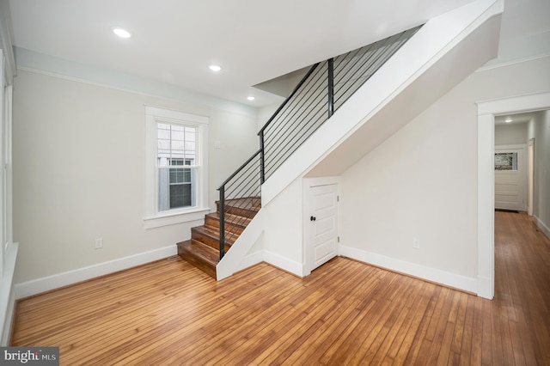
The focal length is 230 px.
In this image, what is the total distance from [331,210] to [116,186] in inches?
124

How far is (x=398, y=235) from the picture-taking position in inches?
124

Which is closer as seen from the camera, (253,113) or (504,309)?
(504,309)

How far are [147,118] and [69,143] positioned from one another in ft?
3.28

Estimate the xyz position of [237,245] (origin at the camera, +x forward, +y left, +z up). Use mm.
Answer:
(3182, 524, -874)

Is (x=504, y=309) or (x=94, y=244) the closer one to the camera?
(x=504, y=309)

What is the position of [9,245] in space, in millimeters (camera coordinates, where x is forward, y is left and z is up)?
(2367, 2768, -650)

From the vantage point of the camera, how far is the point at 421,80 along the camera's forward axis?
2.17 meters

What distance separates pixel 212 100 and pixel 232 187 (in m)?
1.75

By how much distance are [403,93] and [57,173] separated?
3.99 metres

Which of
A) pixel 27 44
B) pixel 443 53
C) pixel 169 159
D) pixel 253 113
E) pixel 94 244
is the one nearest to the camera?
pixel 443 53

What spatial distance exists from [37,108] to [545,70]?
5390mm

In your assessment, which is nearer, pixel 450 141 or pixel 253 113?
pixel 450 141

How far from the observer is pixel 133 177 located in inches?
131

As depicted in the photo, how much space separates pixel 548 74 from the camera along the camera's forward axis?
2197mm

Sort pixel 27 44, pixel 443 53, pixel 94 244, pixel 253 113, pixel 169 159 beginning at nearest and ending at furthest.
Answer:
pixel 443 53, pixel 27 44, pixel 94 244, pixel 169 159, pixel 253 113

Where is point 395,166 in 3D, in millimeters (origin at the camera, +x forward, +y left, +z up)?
(3135, -1669, 232)

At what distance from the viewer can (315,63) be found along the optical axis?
2.86 metres

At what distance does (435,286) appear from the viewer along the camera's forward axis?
9.05 feet

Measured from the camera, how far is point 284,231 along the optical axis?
129 inches

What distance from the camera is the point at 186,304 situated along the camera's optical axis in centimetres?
245

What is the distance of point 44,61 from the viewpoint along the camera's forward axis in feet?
8.60

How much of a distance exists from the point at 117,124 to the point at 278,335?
10.8 feet
